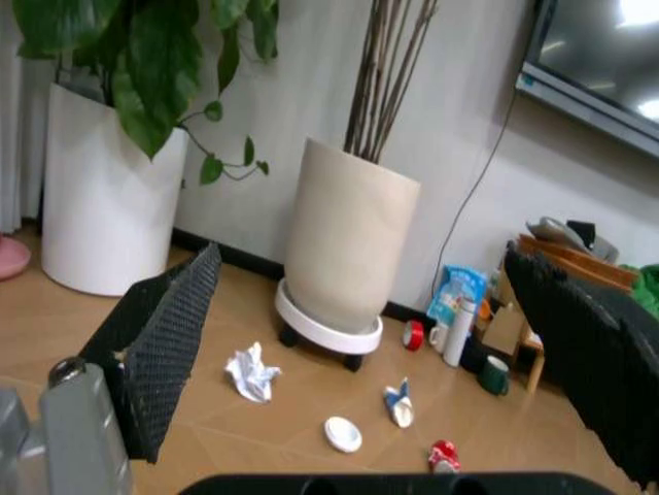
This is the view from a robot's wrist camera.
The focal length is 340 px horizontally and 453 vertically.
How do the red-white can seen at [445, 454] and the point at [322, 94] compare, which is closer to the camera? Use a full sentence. Out of the red-white can seen at [445, 454] and the point at [322, 94], closest to the camera is the red-white can seen at [445, 454].
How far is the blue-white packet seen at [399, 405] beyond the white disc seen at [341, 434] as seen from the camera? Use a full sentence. Measured from the camera, the blue-white packet seen at [399, 405] sits behind the white disc seen at [341, 434] by 13.1 cm.
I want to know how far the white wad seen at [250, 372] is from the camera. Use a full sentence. The camera depth at the white wad seen at [250, 372] is 83.9 cm.
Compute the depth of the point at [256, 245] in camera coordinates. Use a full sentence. The distance from the camera to the point at [256, 245] is 150.1 cm.
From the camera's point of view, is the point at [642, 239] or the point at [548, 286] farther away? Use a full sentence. Out of the point at [548, 286] and the point at [642, 239], the one further from the camera is the point at [642, 239].
